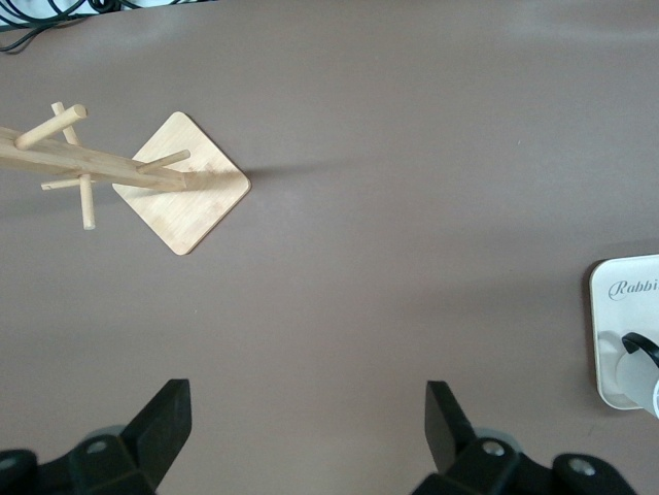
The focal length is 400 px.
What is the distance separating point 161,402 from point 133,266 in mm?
563

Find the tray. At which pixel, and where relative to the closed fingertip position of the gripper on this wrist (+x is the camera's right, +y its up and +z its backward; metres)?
(618,299), offset (0.420, -0.006, -0.403)

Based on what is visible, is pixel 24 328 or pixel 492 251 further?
pixel 24 328

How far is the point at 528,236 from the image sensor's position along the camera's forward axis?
57.5 centimetres

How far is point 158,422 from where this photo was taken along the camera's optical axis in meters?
0.122

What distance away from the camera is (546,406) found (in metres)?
0.591

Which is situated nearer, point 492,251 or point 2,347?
point 492,251

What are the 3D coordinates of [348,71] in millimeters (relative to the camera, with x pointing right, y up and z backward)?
(23, 262, -578)

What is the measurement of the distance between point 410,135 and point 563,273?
0.981 feet

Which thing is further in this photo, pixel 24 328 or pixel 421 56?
pixel 24 328

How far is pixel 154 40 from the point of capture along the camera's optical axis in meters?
0.597

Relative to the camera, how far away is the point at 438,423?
132 millimetres

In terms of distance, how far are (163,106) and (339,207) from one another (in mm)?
310

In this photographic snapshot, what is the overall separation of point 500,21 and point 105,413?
85.3cm

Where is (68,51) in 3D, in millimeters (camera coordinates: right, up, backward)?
(-407, 309, -609)

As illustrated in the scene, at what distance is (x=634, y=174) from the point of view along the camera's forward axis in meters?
0.556

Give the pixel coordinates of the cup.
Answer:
(645, 376)

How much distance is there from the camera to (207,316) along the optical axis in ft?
2.047

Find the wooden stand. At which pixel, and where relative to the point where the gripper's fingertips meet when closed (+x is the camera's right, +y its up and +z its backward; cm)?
(185, 191), offset (-21.3, 15.4, -44.0)

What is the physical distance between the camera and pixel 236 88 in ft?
1.945
